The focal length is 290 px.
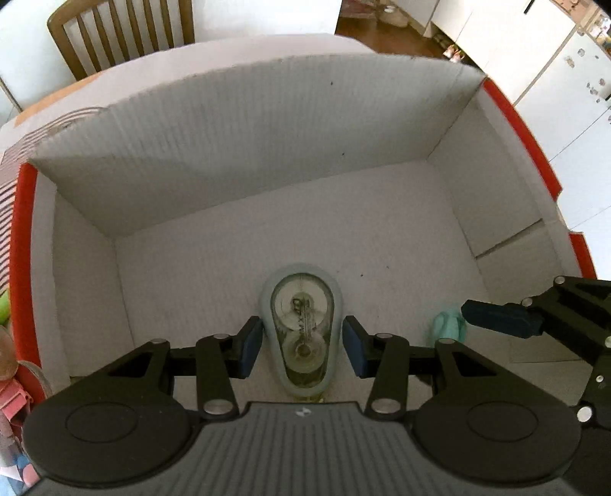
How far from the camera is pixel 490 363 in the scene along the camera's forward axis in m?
0.07

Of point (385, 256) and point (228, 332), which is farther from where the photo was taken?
point (385, 256)

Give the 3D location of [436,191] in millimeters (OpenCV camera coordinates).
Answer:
(109, -51, 211)

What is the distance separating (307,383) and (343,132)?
140mm

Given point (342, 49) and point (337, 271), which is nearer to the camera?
point (337, 271)

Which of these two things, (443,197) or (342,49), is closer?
(443,197)

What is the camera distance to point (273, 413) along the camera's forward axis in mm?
56

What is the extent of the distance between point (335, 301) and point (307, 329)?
0.83 inches

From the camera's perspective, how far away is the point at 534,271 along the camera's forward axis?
13.5 centimetres

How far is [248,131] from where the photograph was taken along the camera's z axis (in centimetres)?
13.0

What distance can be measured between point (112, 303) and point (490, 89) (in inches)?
10.72

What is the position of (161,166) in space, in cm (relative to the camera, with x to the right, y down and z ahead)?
(-7.0, -4.4, 12.6)

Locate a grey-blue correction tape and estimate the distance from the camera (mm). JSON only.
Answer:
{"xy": [301, 335], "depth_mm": 144}

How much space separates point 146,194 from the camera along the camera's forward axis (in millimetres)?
139

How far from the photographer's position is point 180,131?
0.11 meters

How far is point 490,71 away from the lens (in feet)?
4.12

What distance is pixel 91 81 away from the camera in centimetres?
22.2

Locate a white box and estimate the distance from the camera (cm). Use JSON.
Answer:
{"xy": [267, 160], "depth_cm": 15.6}

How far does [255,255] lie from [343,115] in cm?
10.1
